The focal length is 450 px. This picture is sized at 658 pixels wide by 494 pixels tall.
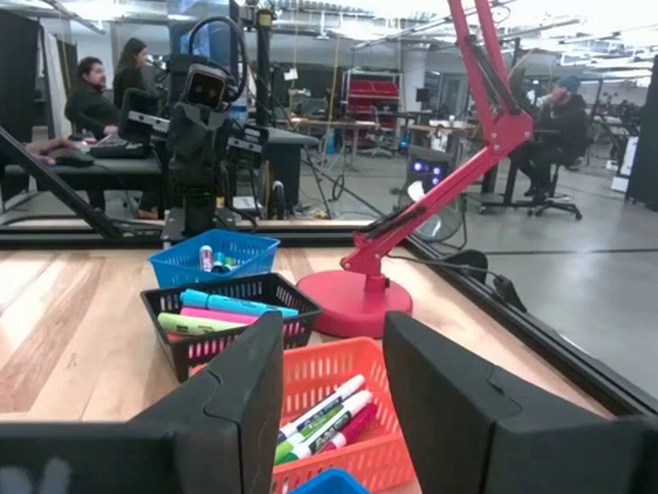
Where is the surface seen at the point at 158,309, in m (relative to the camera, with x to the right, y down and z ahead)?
(-0.181, 0.066, 0.456)

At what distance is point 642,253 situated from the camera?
3.78 m

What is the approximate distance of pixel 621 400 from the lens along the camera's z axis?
0.40m

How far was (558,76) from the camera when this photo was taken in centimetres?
476.5

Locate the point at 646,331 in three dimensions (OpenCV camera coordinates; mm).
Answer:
(1660, 444, 2466)

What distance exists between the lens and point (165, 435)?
3.4cm

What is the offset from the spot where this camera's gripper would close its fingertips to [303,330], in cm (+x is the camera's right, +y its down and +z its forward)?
(-2.7, 6.1, 32.1)

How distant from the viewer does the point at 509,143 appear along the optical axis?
0.52m

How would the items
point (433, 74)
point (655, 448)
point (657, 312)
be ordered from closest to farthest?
point (655, 448) → point (657, 312) → point (433, 74)

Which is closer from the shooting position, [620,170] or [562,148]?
[562,148]

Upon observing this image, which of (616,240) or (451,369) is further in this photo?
(616,240)

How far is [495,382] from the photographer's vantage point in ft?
0.23

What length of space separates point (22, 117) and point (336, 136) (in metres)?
2.67

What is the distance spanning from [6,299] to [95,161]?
2.152 ft

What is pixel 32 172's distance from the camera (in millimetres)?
636

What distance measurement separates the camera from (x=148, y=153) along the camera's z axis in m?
1.15

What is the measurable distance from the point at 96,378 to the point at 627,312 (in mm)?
2990

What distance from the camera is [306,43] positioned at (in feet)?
13.47

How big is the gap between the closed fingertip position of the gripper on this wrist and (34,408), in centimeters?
34.7

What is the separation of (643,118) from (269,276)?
18.768 feet

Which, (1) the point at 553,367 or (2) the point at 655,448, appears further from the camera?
(1) the point at 553,367

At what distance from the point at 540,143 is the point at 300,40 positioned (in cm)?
261.5

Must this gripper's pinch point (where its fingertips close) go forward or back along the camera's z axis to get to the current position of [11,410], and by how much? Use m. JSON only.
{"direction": "forward", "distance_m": 0.220}

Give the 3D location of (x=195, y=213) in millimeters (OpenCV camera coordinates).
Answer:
(-221, -55, 713)

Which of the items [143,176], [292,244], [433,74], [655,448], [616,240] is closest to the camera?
[655,448]

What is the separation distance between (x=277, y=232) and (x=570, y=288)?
269.6cm

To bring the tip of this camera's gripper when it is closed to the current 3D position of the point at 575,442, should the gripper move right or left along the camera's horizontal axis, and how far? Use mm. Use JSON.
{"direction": "right", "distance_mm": 23}
